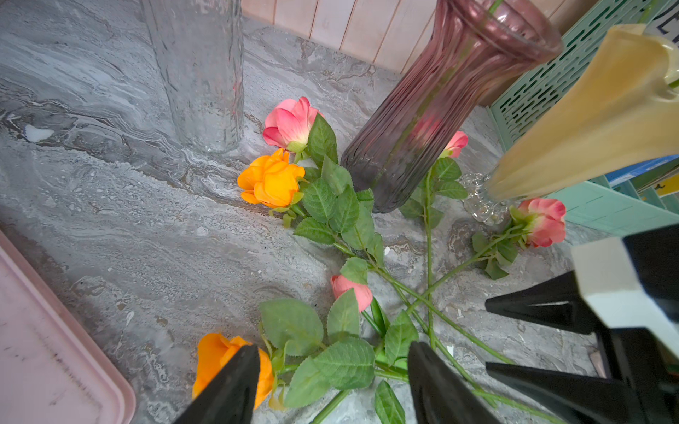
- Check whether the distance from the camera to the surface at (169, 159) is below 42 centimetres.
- Yes.
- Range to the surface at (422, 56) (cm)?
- 19.4 centimetres.
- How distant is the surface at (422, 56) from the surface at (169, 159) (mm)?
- 270 millimetres.
